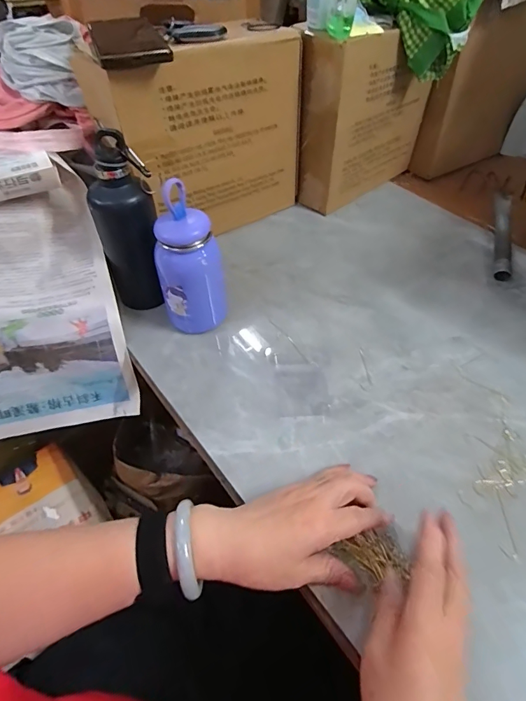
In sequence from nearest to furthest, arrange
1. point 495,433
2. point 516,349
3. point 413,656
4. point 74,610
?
point 413,656
point 74,610
point 495,433
point 516,349

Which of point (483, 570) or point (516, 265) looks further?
point (516, 265)

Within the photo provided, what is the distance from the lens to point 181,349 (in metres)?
0.52

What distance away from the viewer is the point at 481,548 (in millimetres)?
372

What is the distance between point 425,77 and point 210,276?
500mm

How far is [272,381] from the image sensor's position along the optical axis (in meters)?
0.48

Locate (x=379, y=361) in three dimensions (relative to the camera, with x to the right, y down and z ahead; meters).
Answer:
(0.149, 0.012, 0.502)

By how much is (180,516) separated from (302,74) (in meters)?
0.60

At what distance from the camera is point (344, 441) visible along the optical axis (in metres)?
0.43

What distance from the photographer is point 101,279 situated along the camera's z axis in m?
0.51

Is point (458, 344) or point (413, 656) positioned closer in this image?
point (413, 656)

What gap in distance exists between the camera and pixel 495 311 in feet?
1.82

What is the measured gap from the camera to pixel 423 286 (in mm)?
588

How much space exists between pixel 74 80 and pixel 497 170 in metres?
0.90

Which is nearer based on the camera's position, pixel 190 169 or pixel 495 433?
pixel 495 433

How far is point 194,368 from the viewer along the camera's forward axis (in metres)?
0.50

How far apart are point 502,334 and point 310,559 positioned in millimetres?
391

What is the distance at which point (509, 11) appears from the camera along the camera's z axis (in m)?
0.64

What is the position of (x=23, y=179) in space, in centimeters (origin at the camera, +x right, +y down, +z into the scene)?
(-25.9, -18.9, 43.6)

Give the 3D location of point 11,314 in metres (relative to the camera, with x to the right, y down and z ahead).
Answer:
(-0.301, -0.048, 0.505)

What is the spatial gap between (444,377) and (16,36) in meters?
0.71

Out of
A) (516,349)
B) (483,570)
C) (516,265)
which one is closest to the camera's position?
(483,570)

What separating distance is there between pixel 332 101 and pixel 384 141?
0.18 meters
